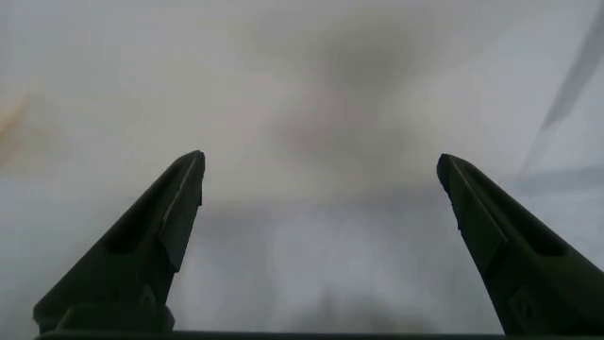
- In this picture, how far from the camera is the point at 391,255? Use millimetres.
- About 634mm from the camera.
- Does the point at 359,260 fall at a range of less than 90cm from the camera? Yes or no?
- Yes
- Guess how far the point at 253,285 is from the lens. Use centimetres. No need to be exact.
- It's 80cm away.
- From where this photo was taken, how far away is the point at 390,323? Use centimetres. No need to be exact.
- Somewhere near 61cm.
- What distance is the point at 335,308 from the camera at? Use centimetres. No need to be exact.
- Maybe 67cm.
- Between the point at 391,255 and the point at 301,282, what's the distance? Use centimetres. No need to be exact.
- 23cm or so.
